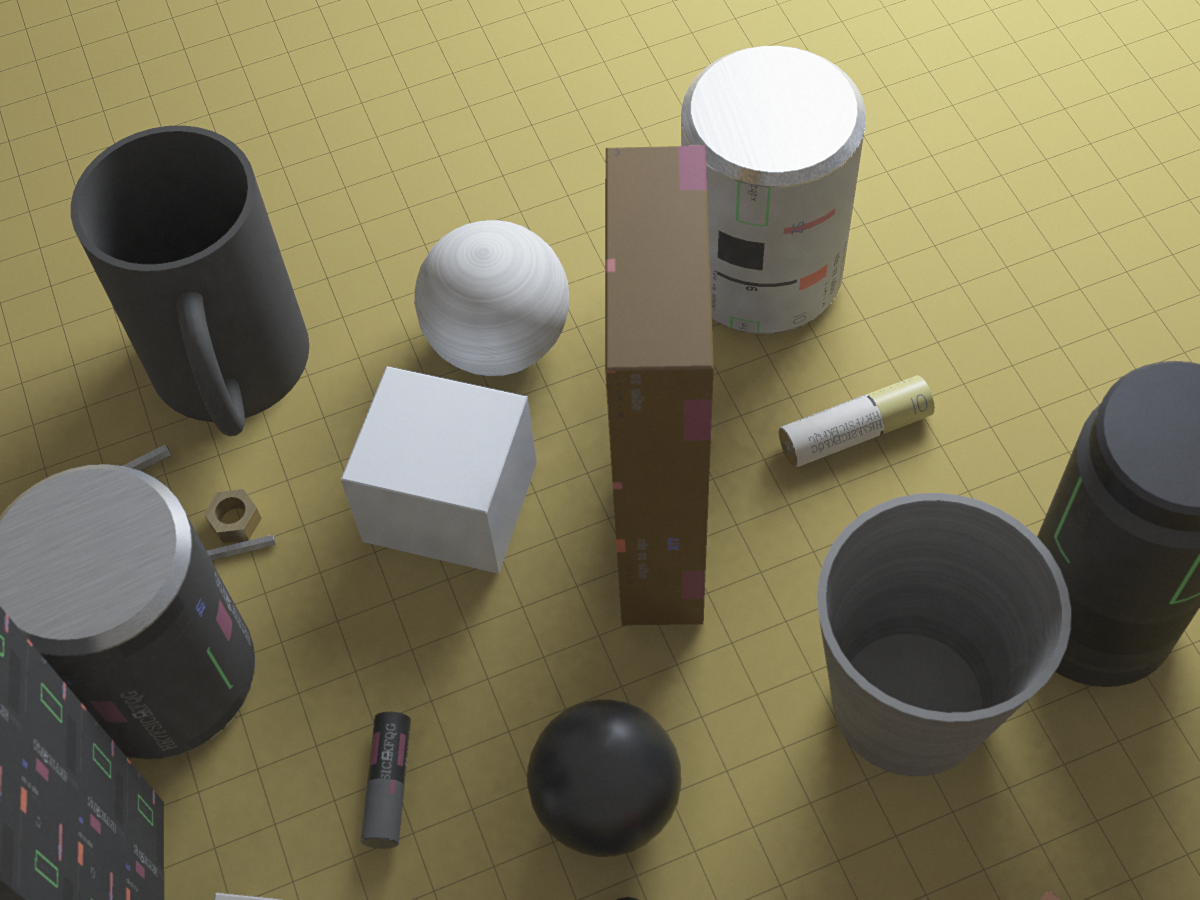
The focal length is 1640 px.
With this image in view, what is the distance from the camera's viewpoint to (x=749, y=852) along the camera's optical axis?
616mm

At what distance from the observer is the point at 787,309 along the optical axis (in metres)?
0.715

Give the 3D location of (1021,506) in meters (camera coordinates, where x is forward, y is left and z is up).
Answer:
(0.685, -0.176, -0.024)

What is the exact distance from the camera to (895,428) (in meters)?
0.698

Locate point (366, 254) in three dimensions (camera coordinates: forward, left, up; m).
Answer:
(0.765, 0.109, 0.091)

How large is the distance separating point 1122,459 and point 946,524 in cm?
8.1

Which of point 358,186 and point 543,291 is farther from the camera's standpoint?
point 358,186

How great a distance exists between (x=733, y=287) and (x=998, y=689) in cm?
20.4

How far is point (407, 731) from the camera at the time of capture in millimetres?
635

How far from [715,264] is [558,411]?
93 mm

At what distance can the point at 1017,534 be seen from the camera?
0.579 metres

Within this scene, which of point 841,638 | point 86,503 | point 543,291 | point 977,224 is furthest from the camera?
point 977,224

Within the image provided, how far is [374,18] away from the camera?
84.1 centimetres

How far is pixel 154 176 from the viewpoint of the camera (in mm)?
680

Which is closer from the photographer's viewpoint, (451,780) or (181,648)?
(181,648)

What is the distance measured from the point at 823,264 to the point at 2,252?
1.260ft

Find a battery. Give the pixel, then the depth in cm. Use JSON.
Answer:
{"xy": [856, 421], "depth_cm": 68.9}

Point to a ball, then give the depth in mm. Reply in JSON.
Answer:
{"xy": [491, 298], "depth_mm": 675}

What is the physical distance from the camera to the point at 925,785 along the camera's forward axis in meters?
0.627
